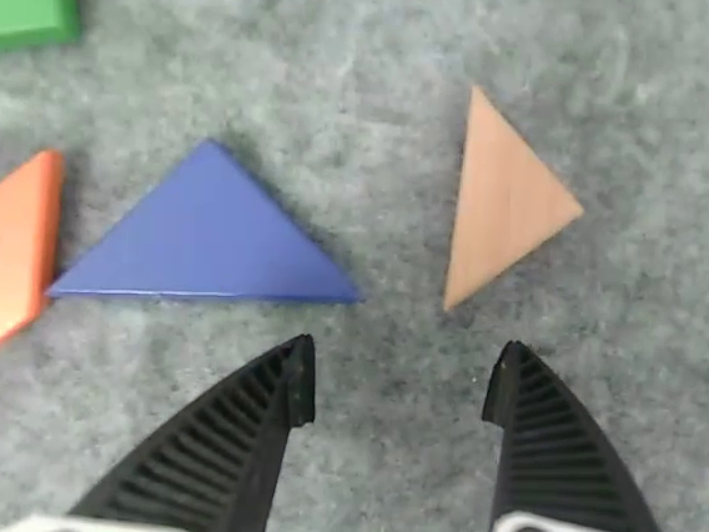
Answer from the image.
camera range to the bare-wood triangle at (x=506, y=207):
4.6in
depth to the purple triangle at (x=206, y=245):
4.7in
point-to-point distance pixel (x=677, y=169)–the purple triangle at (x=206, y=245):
4.2in
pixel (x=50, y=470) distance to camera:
5.0in
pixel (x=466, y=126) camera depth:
4.9in
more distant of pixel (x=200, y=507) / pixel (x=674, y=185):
pixel (x=674, y=185)
